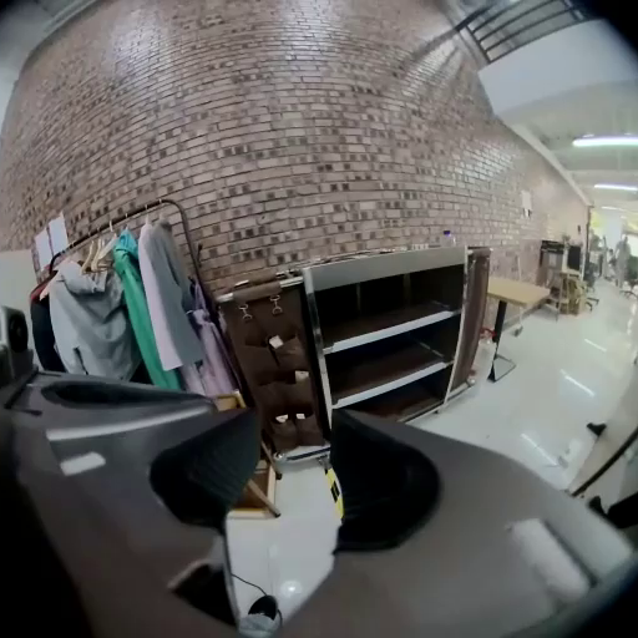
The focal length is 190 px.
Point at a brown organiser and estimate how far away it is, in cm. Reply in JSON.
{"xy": [259, 313], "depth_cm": 63.7}
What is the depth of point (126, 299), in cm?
59.9
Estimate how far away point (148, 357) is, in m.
0.670
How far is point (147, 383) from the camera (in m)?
1.112
